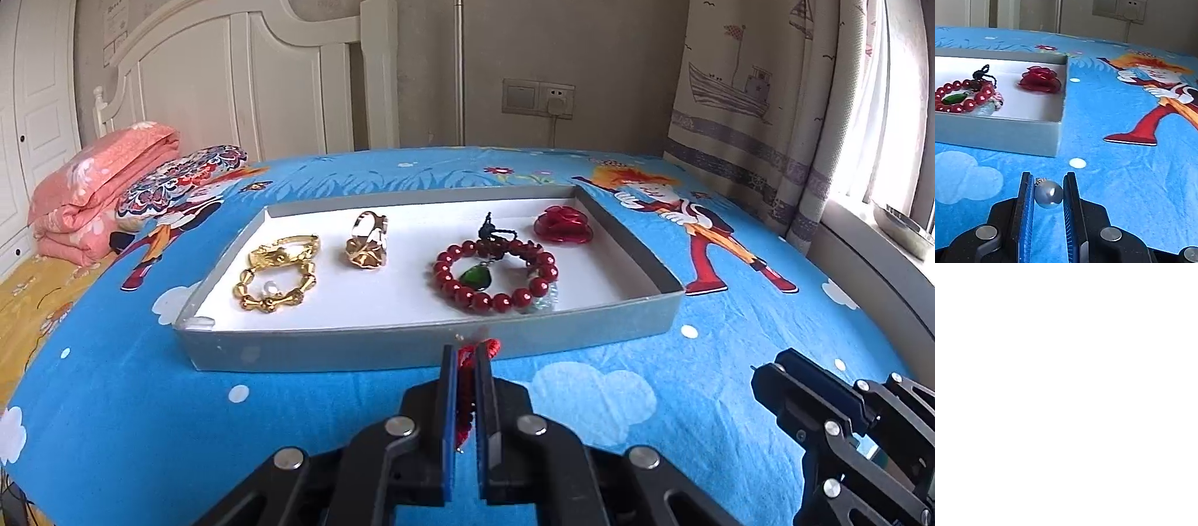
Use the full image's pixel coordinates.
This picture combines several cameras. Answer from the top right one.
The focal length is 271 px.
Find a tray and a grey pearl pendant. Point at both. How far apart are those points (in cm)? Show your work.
Tray: pixel (976, 133), depth: about 20.7 cm
Grey pearl pendant: pixel (1049, 195), depth: about 12.1 cm
Difference across the image: about 6.1 cm
Depth difference = 20.7 - 12.1 = 8.6 cm
Total distance = sqrt(difference across the image^2 + depth difference^2) = sqrt(6.1^2 + 8.6^2) = 10.5 cm
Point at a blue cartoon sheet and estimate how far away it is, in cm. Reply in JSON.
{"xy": [1156, 199], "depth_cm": 17.7}
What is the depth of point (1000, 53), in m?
0.351
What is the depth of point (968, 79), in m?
0.304
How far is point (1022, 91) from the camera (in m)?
0.309
